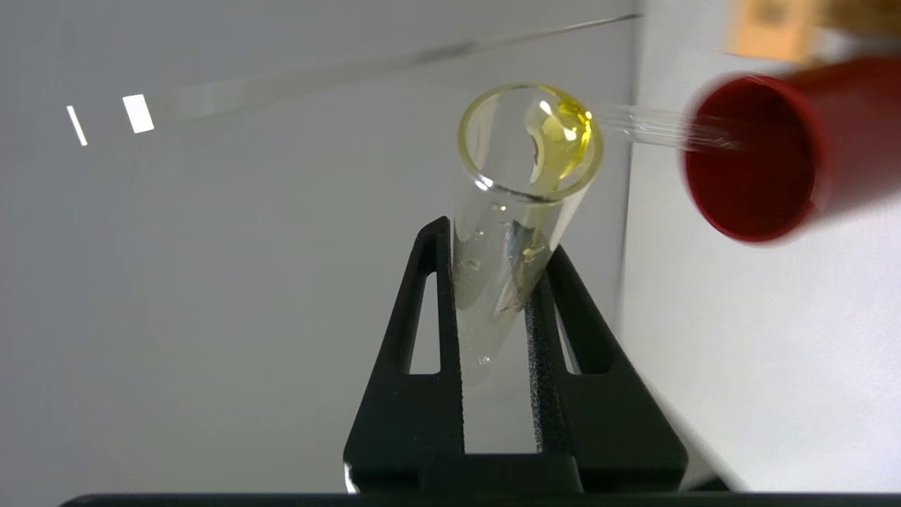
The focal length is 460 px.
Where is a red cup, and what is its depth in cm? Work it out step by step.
Pixel: (827, 155)
Edges: (786, 77), (808, 220)
Apparent span = √((808 - 786)² + (220 - 77)²) = 145 px
True span ≈ 6.7 cm
Depth = focal length · true span / apparent span = 460 · 6.7 / 145 = 21.3 cm
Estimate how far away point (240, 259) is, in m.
0.415
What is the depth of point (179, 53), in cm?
32.9
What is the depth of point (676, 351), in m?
0.458
